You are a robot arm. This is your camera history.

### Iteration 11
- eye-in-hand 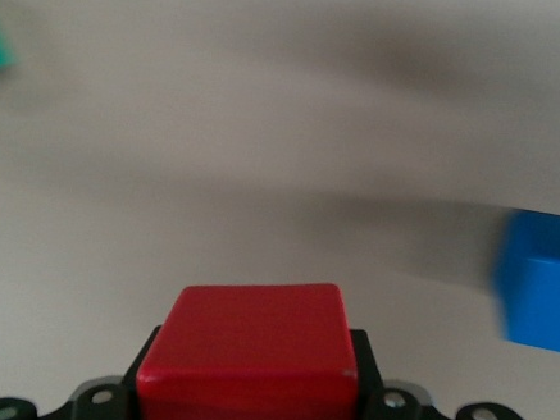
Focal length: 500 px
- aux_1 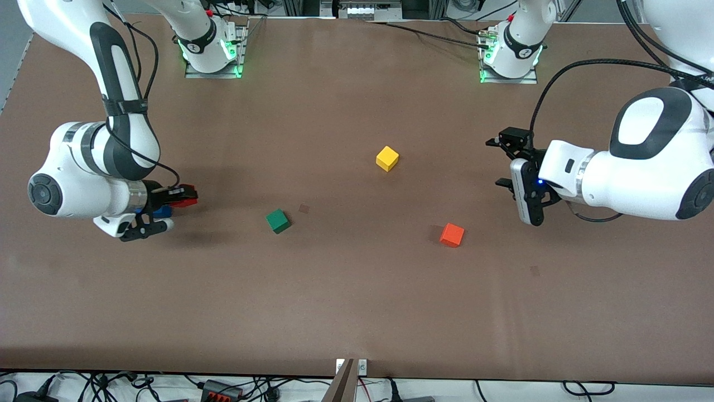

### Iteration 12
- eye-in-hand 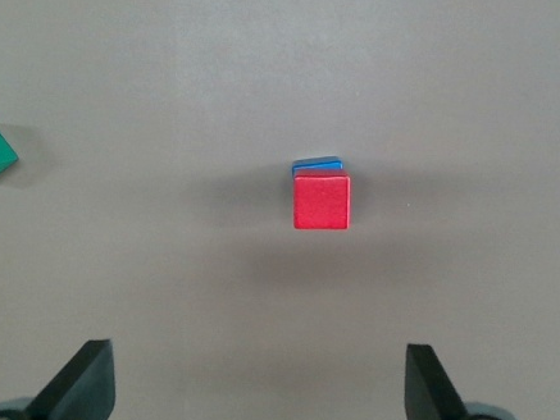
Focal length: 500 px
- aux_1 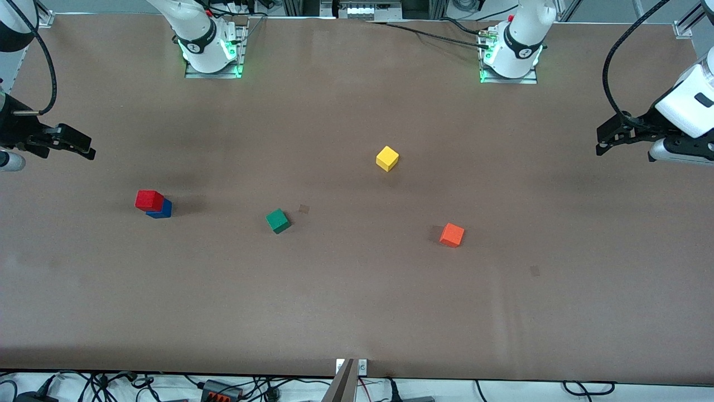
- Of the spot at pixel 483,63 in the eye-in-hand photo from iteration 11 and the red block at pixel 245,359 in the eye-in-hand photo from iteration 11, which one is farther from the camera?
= spot at pixel 483,63 in the eye-in-hand photo from iteration 11
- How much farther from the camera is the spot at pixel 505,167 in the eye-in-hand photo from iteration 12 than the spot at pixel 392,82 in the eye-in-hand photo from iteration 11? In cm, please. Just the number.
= 27.9
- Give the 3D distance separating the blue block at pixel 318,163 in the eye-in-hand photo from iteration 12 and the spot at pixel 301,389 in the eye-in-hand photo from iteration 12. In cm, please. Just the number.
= 27.6
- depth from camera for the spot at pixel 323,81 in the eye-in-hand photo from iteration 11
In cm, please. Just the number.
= 25.2
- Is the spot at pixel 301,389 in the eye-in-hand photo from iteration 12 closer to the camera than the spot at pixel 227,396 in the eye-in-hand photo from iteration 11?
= No.
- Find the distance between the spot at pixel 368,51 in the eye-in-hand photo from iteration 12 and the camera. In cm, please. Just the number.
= 50.2
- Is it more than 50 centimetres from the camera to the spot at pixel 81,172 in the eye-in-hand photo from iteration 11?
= No.
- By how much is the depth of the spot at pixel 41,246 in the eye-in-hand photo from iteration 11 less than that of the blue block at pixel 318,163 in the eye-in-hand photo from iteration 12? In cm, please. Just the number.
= 13.6
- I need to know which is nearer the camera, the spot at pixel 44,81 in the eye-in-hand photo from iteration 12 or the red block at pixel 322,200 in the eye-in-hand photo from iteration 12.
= red block at pixel 322,200 in the eye-in-hand photo from iteration 12
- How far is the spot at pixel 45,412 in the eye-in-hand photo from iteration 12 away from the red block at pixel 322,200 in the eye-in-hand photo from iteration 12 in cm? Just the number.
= 34.1
